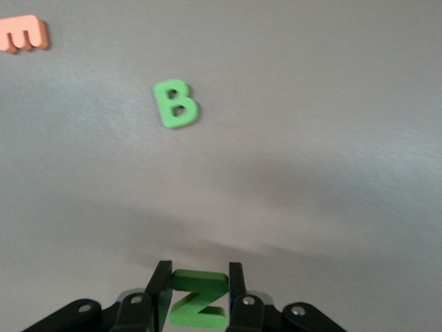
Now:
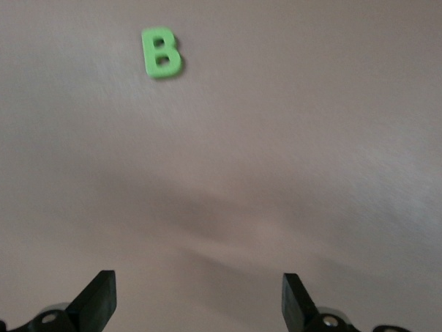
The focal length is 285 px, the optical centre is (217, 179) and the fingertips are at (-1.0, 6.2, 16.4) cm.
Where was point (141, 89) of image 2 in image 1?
[160, 140]
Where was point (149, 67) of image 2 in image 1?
[165, 119]
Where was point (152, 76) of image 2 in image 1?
[170, 127]
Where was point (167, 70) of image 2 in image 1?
[185, 119]
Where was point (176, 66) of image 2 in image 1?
[193, 113]
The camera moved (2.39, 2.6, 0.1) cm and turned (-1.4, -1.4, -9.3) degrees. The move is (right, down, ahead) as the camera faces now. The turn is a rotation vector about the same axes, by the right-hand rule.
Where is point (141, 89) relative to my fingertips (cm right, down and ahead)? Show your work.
Match in image 1: (160, 140)
Lens distortion: small
Corrected for the turn = (160, 140) rotated by (1.4, 1.4, 9.3) degrees = (175, 125)
Disparity in y = 125 − 89 = 36 px
Pixels from centre = 125 − 179 = -54 px
Depth = (focal length × move down − pixels from centre × move ahead) / disparity = (285 × 2.6 − (-54) × 0.1) / 36 = (741 − (-5.4)) / 36 = 746.4 / 36 = 20.7 cm
Right of the camera = (x − centre x) × depth / focal length = (141 − 217) × 20.7 / 285 = -5.5 cm
Down from the camera = (y − centre y) × depth / focal length = (89 − 179) × 20.7 / 285 = -6.5 cm
Offset = (right, down, depth) − fingertips = (-5.5, -6.5, 20.7) − (-1.0, 6.2, 16.4) = (-4.5, -12.7, 4.3) cm
Between the fingers? no
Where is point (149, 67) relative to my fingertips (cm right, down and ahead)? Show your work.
Match in image 1: (165, 119)
Lens distortion: small
Corrected for the turn = (165, 119) rotated by (1.4, 1.4, 9.3) degrees = (183, 105)
Disparity in y = 105 − 67 = 38 px
Pixels from centre = 105 − 179 = -74 px
Depth = (focal length × move down − pixels from centre × move ahead) / disparity = (285 × 2.6 − (-74) × 0.1) / 38 = (741 − (-7.4)) / 38 = 748.4 / 38 = 19.7 cm
Right of the camera = (x − centre x) × depth / focal length = (149 − 217) × 19.7 / 285 = -4.7 cm
Down from the camera = (y − centre y) × depth / focal length = (67 − 179) × 19.7 / 285 = -7.7 cm
Offset = (right, down, depth) − fingertips = (-4.7, -7.7, 19.7) − (-1.0, 6.2, 16.4) = (-3.7, -13.9, 3.3) cm
Between the fingers? no
